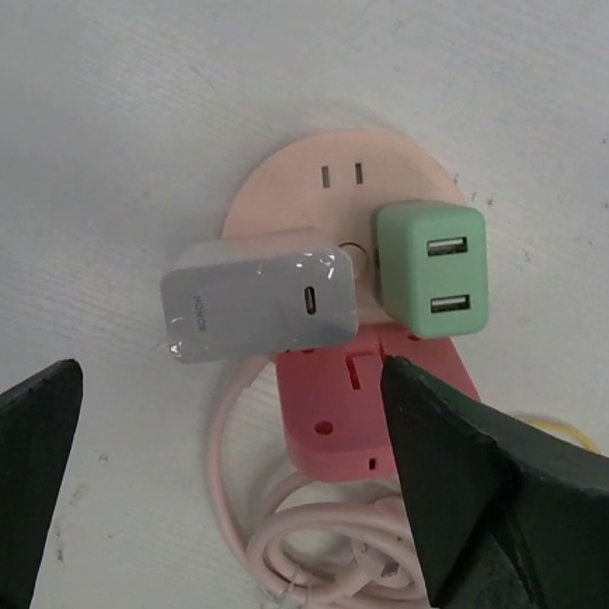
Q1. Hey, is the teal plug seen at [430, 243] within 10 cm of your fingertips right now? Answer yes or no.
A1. yes

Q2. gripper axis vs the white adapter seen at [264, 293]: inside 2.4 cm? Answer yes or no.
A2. yes

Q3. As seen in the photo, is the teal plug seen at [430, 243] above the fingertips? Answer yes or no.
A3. yes

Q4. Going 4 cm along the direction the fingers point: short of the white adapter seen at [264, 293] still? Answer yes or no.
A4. no

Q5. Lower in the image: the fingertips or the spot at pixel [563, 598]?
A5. the spot at pixel [563, 598]

